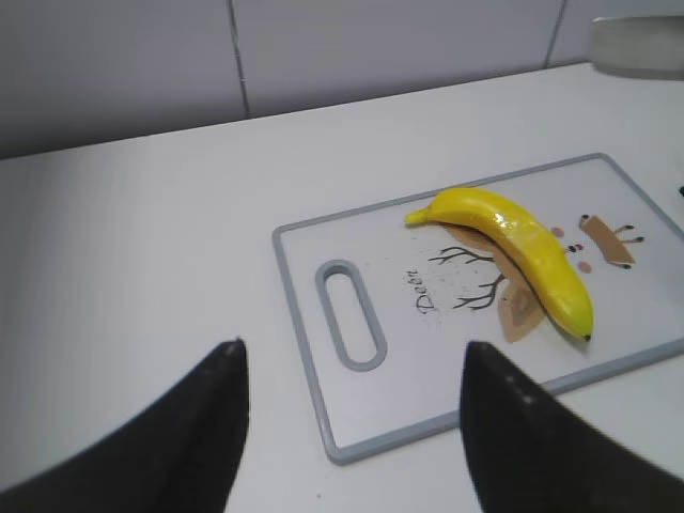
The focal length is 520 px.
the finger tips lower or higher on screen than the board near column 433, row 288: lower
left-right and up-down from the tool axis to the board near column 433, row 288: 7.4 centimeters to the right, 12.7 centimeters down
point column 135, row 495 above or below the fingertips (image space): below
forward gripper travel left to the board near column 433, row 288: 31.6 centimeters
